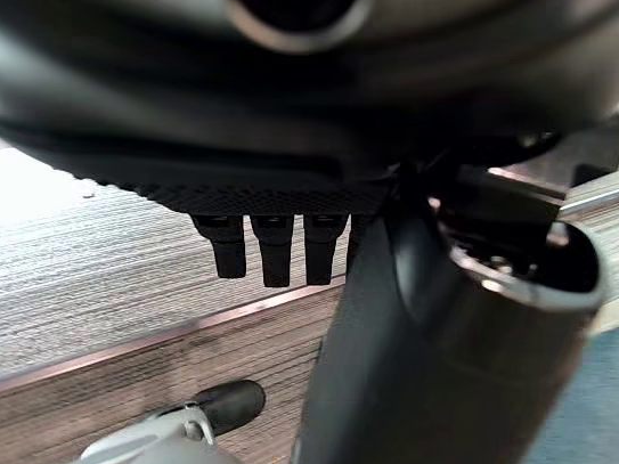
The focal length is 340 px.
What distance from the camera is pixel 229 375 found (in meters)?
0.522

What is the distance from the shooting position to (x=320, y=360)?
8.3cm

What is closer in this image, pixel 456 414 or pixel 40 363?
pixel 456 414

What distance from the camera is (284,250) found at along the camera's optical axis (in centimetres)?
16.1

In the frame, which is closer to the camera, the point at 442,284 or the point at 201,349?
the point at 442,284

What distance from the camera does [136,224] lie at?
1.763ft

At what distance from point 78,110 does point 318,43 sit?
0.120ft

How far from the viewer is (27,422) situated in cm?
46.0

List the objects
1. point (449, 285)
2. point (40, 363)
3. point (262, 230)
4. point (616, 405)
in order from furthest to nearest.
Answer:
point (40, 363)
point (616, 405)
point (262, 230)
point (449, 285)

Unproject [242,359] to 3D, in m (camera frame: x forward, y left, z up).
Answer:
(0.532, 0.106, -0.201)

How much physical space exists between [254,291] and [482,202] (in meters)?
0.504

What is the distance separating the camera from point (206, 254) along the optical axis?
0.542m

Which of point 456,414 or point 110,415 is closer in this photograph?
point 456,414

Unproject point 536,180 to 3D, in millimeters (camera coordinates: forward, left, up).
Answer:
(61, -40, 9)

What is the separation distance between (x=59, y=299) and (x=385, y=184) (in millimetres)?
565

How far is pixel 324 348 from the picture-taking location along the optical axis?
0.083 m

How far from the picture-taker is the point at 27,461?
1.465ft

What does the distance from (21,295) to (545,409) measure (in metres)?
0.616

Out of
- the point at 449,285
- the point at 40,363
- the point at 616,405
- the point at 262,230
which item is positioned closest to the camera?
the point at 449,285

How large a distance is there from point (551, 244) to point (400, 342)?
3.5 cm

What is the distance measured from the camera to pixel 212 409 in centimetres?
46.9

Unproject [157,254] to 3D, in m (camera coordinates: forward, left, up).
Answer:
(0.530, 0.233, -0.036)

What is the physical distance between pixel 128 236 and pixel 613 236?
0.953 metres
